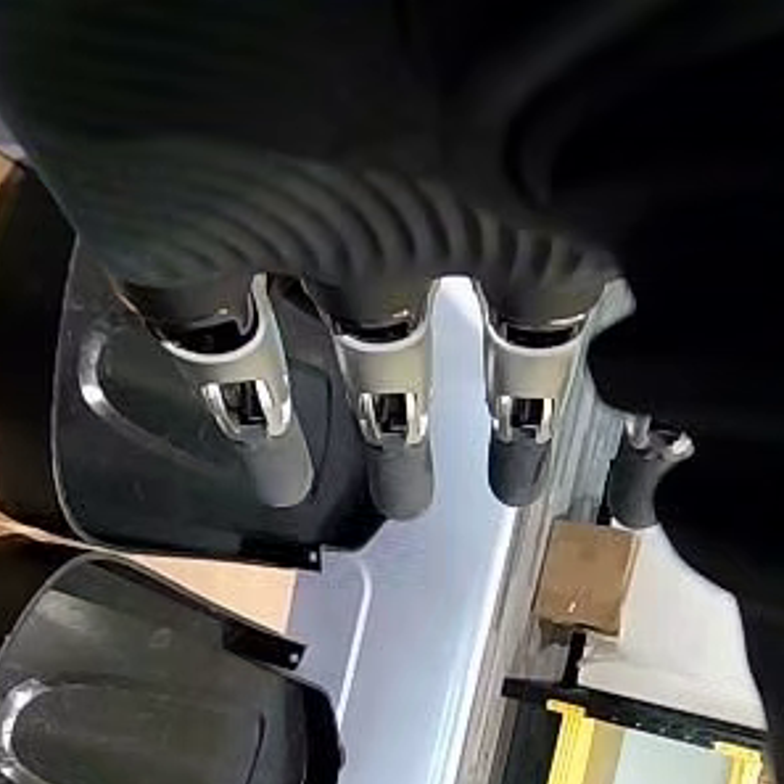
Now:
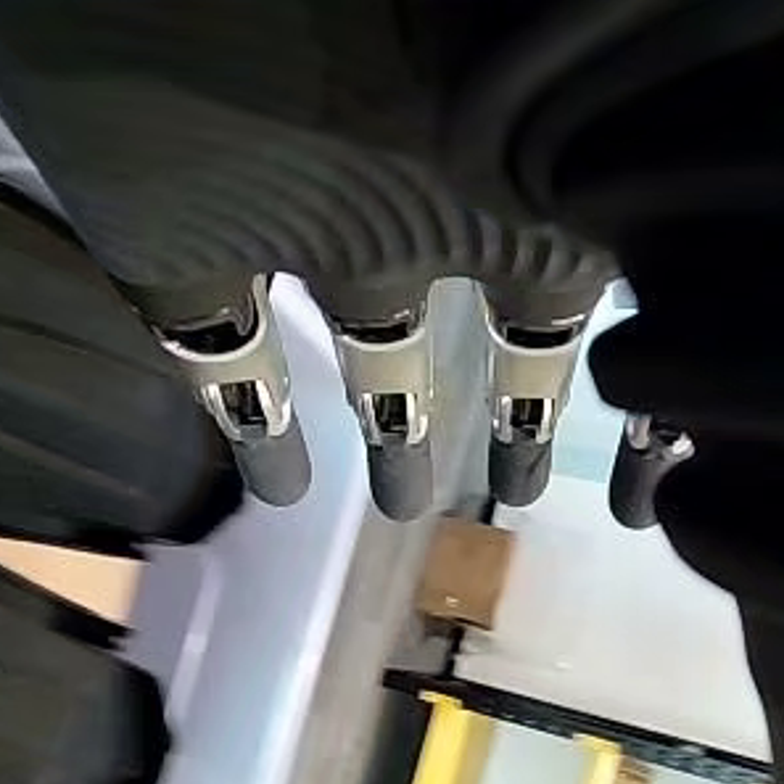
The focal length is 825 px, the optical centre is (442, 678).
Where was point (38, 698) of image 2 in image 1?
[211, 727]
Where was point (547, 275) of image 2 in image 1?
on the gripper
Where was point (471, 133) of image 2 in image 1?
on the gripper
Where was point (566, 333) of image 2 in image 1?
on the gripper
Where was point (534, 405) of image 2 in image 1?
on the gripper
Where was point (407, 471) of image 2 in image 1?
on the gripper
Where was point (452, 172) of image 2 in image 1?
on the gripper
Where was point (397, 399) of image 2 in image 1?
on the gripper
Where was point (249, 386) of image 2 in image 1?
on the gripper
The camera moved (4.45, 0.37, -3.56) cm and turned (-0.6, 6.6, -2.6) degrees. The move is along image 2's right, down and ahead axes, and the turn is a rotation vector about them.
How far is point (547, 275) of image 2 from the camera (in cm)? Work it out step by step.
Match in image 1: it moves with the camera, so can't triangulate
Depth ~ 9.4 cm
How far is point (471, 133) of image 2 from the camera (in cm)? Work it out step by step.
Match in image 1: it moves with the camera, so can't triangulate
Depth ~ 6.1 cm
